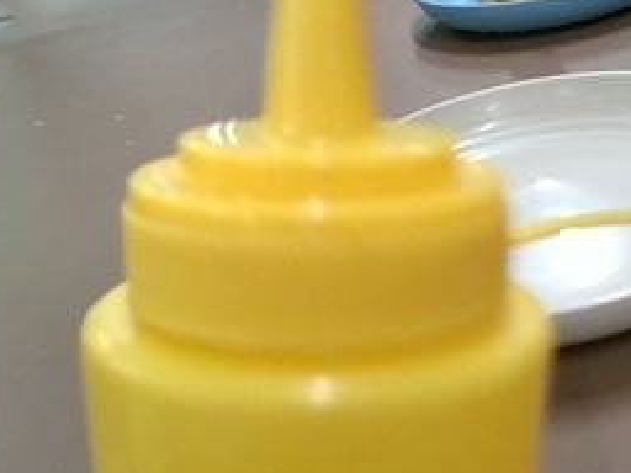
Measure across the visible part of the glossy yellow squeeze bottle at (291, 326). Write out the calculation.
Actual size ≈ 4.6 cm
Endpoints: (85, 326), (548, 326)
Size in the image = 548 − 85 = 463 px
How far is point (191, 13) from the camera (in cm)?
87.9
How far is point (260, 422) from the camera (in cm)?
8.4
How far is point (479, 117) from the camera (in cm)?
45.1
